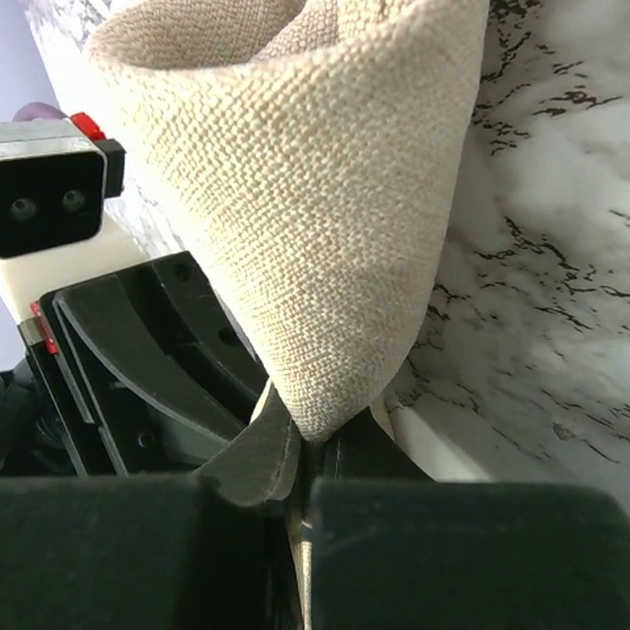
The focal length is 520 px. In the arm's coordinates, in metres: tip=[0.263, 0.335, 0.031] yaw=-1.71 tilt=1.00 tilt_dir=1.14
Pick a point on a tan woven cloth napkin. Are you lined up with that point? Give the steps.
Tan woven cloth napkin: at (294, 127)
Going straight down, the gripper lands at: (374, 362)
Offset right in the picture ≈ 0.037 m (as if seen from straight overhead; perspective puts the point's pixel left of the landing spot)
Offset up in the picture ≈ 0.085 m
Picture right, in the arm's axes = (cos(yaw), sin(yaw)) = (cos(-1.71), sin(-1.71)) = (-0.139, -0.990)
Picture up, in the arm's axes = (-sin(yaw), cos(yaw)) = (0.990, -0.139)
Move = offset right × picture right + offset up × picture up = 0.037 × (-0.139, -0.990) + 0.085 × (0.990, -0.139) = (0.079, -0.048) m
Goal = tip + move = (0.263, 0.335) + (0.079, -0.048) = (0.342, 0.287) m
Length of the move = √(0.079² + (-0.048)²) = 0.092 m
Lined up (within 0.02 m)? 0.092 ≥ 0.02, so no
